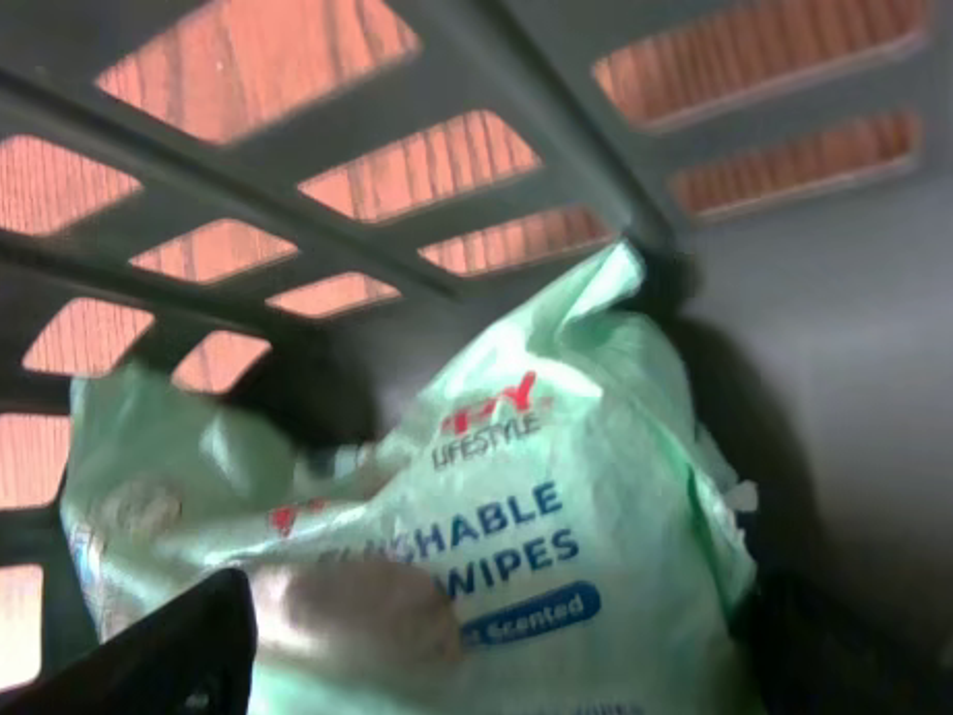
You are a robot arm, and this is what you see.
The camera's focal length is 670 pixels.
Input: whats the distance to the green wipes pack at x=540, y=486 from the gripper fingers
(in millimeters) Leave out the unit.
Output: 28
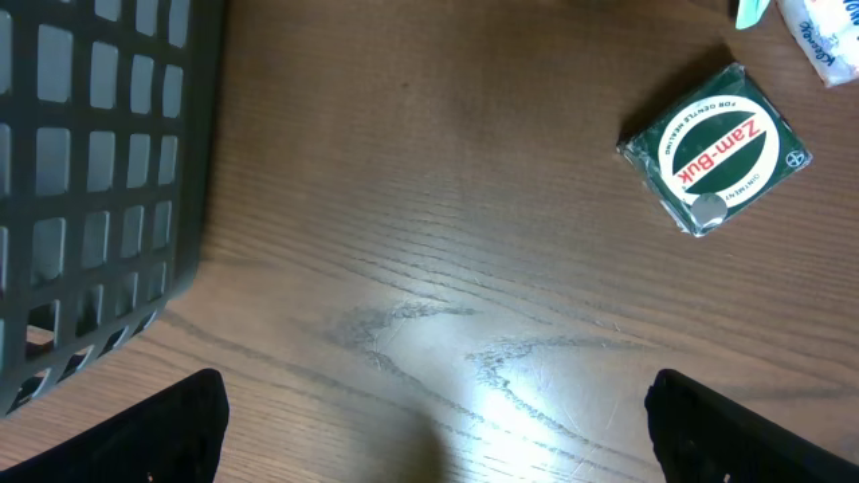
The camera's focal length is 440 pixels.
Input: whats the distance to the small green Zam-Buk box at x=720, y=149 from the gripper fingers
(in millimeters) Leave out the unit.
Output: 202
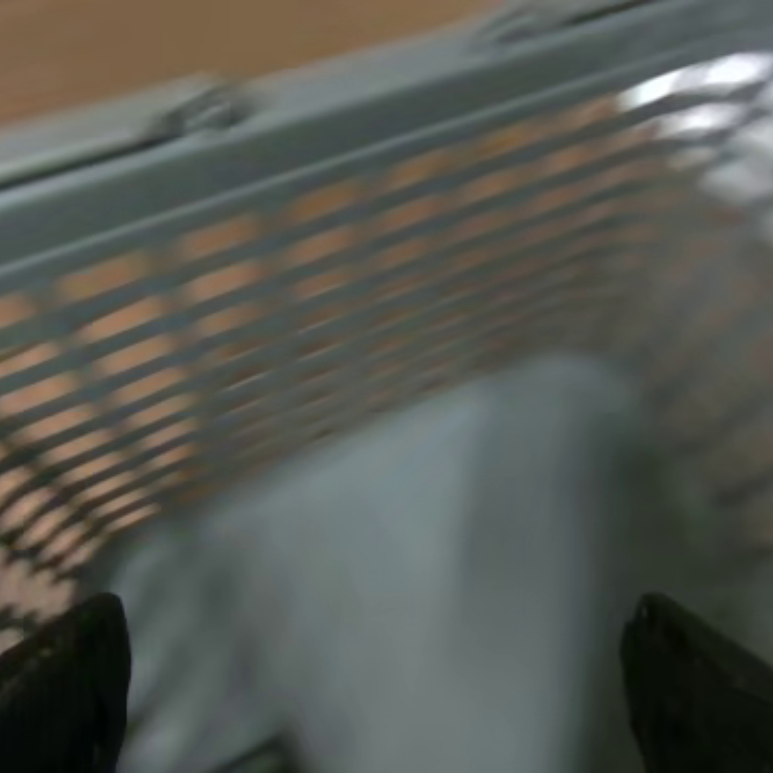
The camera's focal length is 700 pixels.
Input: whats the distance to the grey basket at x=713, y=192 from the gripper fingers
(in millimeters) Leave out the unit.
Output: 307
